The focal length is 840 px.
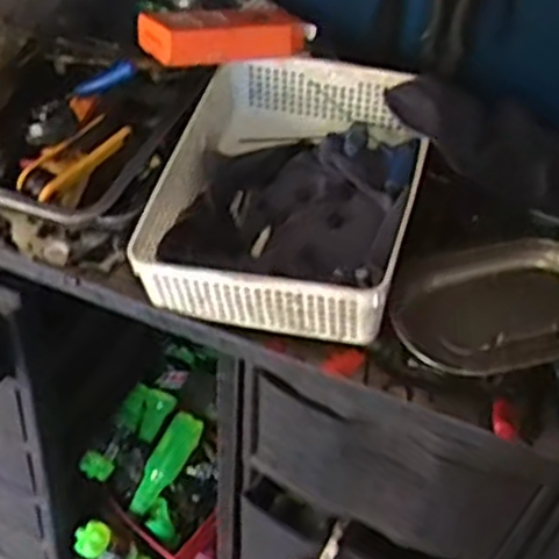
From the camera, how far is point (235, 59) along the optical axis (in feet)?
3.112

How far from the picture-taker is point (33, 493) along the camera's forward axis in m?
1.294

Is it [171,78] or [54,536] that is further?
[54,536]

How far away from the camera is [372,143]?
3.120 ft

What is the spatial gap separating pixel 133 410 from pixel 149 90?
71.5cm

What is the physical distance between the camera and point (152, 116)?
910 millimetres

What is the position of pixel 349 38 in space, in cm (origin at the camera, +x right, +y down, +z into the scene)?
(8.6, -29.4, 104.4)

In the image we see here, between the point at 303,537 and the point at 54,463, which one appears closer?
the point at 303,537

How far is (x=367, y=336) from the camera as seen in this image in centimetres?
78.1

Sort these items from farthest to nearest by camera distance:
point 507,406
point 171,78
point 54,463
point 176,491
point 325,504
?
point 176,491
point 54,463
point 325,504
point 171,78
point 507,406

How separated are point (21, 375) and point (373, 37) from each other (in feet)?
1.992

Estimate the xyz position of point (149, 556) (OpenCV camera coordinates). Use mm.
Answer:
(-228, 484, 1462)

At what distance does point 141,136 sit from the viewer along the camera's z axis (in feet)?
2.988

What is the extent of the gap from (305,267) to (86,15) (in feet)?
1.205

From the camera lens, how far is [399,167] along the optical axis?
36.18 inches

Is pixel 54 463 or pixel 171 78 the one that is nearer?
pixel 171 78

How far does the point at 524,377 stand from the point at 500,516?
191mm

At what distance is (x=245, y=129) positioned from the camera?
1013mm

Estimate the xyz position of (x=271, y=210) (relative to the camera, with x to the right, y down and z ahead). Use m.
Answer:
(-0.009, -0.073, 0.906)

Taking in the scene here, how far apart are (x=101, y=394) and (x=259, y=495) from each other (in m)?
0.480

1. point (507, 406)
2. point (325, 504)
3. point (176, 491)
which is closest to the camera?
point (507, 406)

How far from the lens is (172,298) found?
2.651ft

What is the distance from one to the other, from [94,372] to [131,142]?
1.950ft
